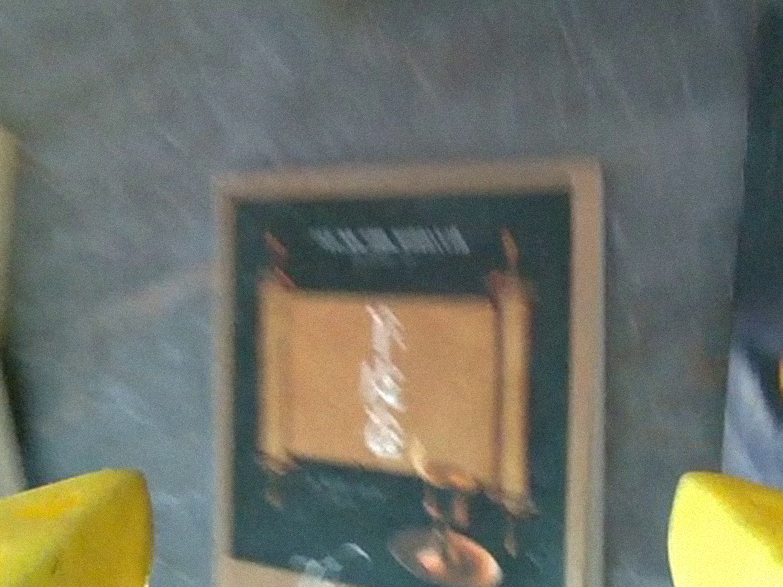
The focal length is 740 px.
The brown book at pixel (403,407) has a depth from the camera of 10in.
